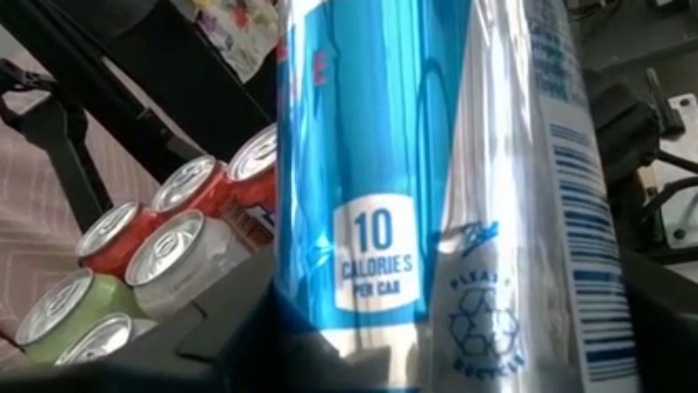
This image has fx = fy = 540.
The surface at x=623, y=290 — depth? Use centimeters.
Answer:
~7.7 centimeters
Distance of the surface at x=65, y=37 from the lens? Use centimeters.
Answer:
~45.6 centimeters
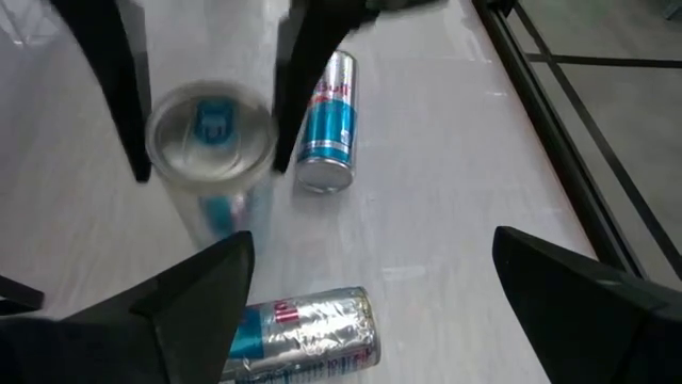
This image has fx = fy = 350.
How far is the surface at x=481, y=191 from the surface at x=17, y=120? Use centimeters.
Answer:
~42.7 centimeters
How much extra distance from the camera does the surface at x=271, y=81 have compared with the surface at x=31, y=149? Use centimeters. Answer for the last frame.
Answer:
~8.0 centimeters
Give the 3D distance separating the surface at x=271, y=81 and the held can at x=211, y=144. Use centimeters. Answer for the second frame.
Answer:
~25.4 centimeters
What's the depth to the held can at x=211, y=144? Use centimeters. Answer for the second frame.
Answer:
~13.4 centimeters
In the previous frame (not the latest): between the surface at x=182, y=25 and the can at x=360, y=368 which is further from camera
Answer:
The surface at x=182, y=25
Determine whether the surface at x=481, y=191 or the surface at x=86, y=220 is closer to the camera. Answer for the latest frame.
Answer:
The surface at x=86, y=220
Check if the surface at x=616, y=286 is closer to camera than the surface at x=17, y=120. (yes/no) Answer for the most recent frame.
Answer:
Yes
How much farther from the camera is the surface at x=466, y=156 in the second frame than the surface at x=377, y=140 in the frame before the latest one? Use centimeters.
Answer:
28.2 centimeters
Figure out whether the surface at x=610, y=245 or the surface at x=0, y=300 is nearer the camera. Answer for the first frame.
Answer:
The surface at x=610, y=245
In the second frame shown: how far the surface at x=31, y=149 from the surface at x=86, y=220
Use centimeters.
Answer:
~8.8 centimeters
